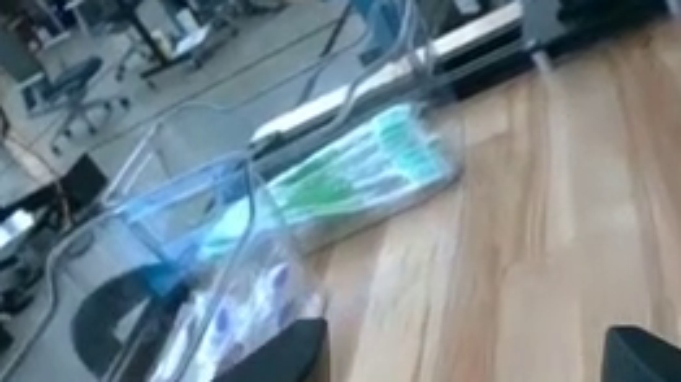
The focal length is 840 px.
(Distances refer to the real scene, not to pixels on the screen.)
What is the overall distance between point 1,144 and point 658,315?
5002 millimetres

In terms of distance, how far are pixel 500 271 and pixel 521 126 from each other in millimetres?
171

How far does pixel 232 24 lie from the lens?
6.021 metres

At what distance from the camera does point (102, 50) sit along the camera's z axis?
5730mm

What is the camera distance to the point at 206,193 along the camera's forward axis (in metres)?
0.569

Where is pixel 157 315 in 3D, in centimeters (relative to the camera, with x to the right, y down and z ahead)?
(-13.6, 9.4, 64.1)

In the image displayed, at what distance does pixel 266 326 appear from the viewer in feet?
1.688

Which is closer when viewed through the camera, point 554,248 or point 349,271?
point 554,248

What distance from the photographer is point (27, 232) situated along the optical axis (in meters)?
4.262

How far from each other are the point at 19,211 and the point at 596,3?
420.3 centimetres

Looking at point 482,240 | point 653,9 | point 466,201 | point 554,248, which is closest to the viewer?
point 554,248

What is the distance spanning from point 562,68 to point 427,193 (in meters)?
0.157

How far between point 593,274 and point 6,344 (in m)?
3.556

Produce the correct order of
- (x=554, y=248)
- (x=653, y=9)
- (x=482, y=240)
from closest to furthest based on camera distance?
(x=554, y=248), (x=482, y=240), (x=653, y=9)

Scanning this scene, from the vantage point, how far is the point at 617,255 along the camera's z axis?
1.375 ft

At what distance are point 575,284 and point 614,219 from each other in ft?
0.165

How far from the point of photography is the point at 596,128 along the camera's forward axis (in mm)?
540

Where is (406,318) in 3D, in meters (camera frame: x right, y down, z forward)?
(0.039, 0.074, 0.484)

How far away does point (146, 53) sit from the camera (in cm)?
585.6

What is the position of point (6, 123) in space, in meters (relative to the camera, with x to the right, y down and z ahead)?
(-1.940, -0.390, 5.092)

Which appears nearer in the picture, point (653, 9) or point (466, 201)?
point (466, 201)

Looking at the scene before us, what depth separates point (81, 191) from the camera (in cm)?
460.9
